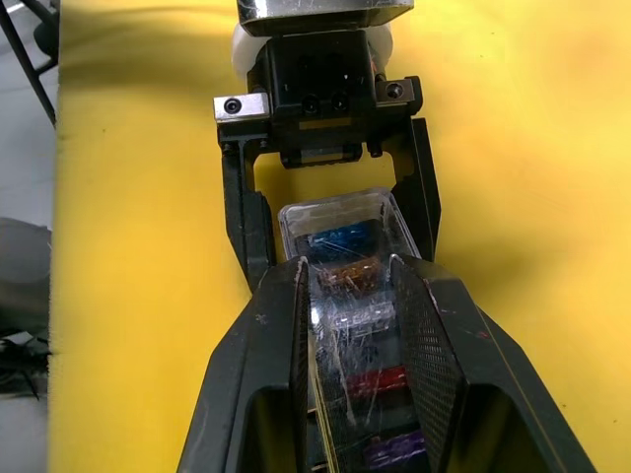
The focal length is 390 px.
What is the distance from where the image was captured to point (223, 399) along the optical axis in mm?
59

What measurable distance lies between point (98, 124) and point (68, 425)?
139mm

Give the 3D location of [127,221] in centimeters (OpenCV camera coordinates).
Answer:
(-7.8, -0.6, 16.2)

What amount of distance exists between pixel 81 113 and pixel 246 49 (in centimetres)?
10.6

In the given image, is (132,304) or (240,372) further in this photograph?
(132,304)

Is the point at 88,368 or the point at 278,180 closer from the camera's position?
the point at 88,368

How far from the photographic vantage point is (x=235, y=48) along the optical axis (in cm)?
15.1

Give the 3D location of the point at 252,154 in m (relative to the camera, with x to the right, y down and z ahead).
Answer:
(-0.024, -0.032, 0.154)

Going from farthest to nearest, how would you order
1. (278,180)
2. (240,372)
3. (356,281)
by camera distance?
(278,180), (356,281), (240,372)

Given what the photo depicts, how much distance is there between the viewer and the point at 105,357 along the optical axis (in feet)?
0.436

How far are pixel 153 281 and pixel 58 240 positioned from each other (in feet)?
0.153

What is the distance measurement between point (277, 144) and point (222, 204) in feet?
0.118

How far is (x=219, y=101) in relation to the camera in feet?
0.460

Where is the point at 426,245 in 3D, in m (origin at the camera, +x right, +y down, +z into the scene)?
(0.041, 0.004, 0.143)

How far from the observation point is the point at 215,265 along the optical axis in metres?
0.152

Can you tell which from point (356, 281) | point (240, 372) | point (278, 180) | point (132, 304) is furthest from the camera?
point (278, 180)

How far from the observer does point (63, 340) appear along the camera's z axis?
136 mm

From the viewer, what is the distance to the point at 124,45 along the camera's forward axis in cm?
22.9

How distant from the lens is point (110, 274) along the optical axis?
0.149 m

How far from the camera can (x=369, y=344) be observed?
4.09 inches

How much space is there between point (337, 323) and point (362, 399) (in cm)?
2.1

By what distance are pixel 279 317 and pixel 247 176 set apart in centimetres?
8.6

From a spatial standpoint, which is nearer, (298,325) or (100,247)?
(298,325)
